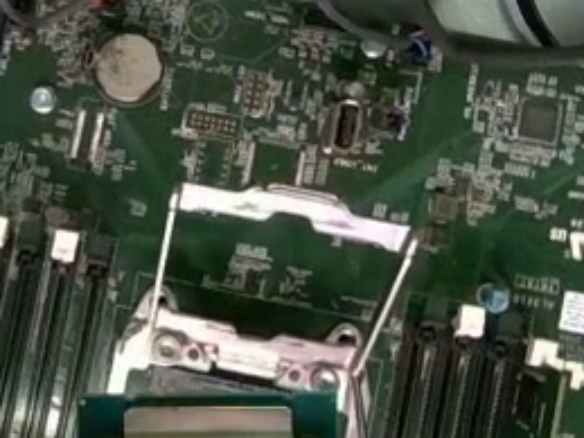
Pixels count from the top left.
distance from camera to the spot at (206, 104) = 10.5 inches.
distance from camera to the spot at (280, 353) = 10.3 inches.
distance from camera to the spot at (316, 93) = 10.6 inches.
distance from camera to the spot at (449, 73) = 10.8 inches.
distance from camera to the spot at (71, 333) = 10.4 inches.
